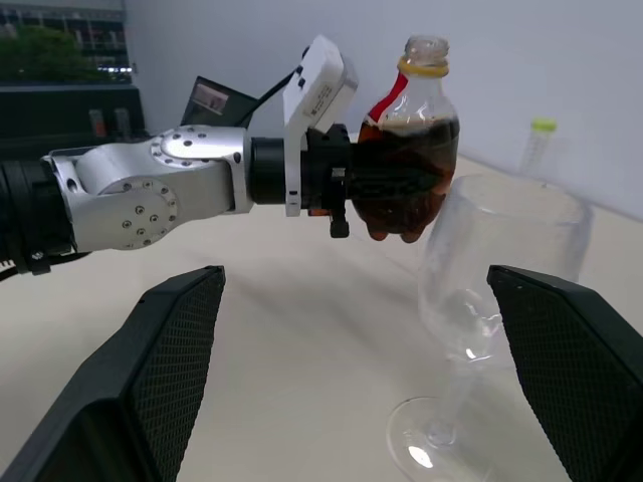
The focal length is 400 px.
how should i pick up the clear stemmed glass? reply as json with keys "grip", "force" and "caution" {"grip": "around the stem or the lower part of the bowl", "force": "gentle", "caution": "keep it upright and don't squeeze hard, it may be fragile"}
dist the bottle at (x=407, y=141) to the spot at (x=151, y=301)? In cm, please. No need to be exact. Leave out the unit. 22
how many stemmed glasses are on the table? just one
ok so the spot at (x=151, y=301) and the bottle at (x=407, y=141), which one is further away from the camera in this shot bottle at (x=407, y=141)
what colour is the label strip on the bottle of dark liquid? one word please red
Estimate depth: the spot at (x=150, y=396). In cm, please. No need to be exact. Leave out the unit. 6
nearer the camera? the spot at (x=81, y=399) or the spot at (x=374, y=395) spot at (x=81, y=399)
